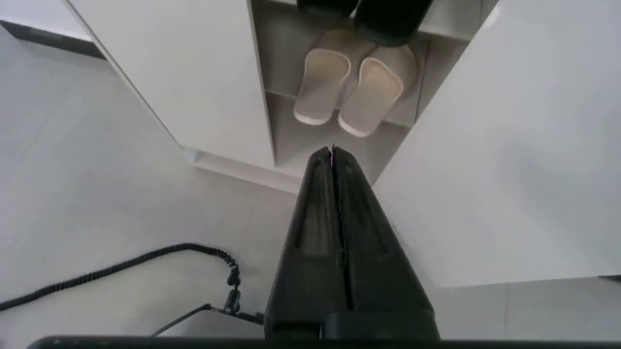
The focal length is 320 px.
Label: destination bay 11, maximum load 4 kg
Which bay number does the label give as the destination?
Bay 11
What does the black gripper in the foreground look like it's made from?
It looks like smooth, dark plastic.
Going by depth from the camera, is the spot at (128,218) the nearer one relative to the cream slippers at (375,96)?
no
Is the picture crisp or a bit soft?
The picture is a bit soft and grainy, with fairly dull lighting.
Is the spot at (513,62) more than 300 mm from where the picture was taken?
yes
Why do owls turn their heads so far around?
Their eyes can barely move in their sockets, so they turn their heads to look around.
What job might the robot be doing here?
Possibly handling footwear in a cabinet
